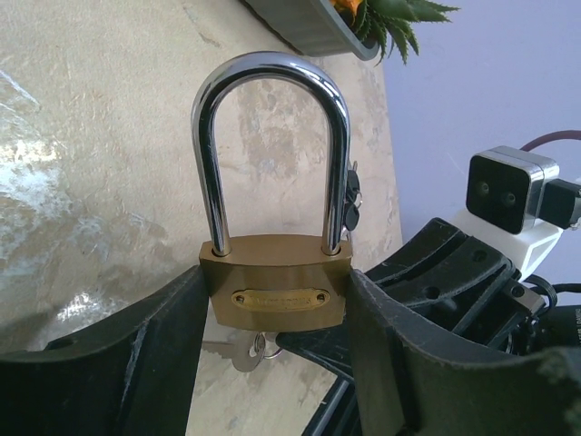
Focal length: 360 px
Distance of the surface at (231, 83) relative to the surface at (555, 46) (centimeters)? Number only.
59.1
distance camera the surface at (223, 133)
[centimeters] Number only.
23.2
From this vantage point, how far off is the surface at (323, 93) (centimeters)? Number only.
9.3
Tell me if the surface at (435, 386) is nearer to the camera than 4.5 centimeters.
no
